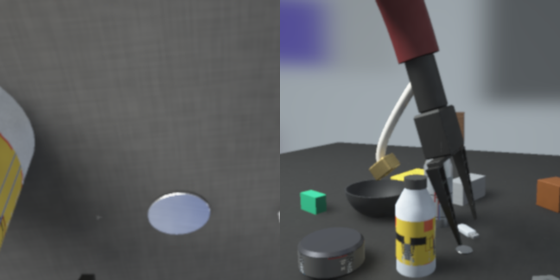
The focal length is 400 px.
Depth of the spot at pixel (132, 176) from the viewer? around 14.4 centimetres
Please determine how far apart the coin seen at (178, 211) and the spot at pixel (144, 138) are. around 3.7 centimetres
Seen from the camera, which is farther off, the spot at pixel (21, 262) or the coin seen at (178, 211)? the spot at pixel (21, 262)
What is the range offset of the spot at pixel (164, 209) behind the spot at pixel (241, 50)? around 4.2 centimetres
